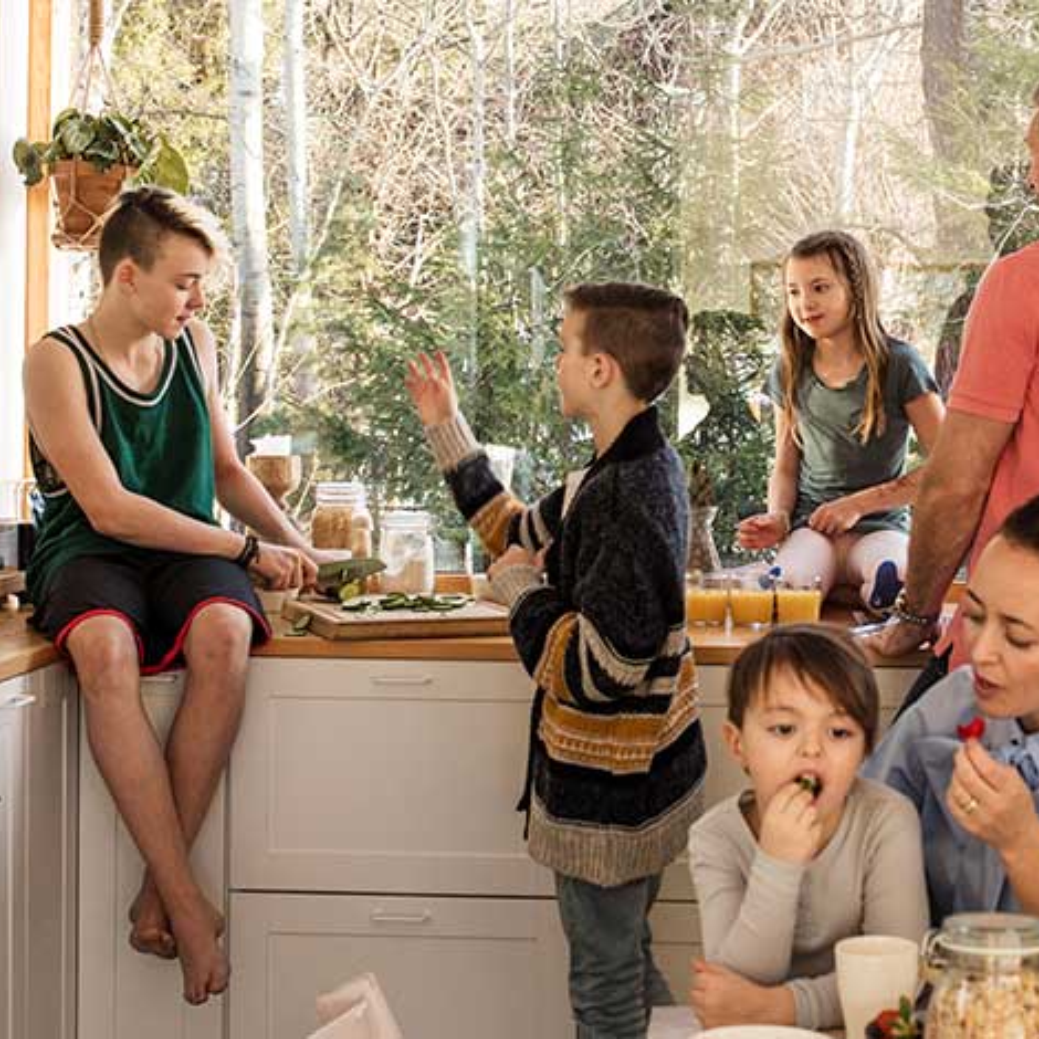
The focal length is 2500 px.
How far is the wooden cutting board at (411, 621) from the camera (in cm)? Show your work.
Edge pixels: (289, 621), (508, 621)
Actual span ≈ 33.2 cm
Span in pixels = 508 − 289 = 219 px
Depth = focal length × actual span / span in pixels = 2500 × 33.2 / 219 = 379.0 cm
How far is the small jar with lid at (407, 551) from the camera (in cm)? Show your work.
Edge pixels: (407, 509), (407, 593)
Actual span ≈ 14.1 cm
Span in pixels = 593 − 509 = 84 px
Depth = focal length × actual span / span in pixels = 2500 × 14.1 / 84 = 419.6 cm
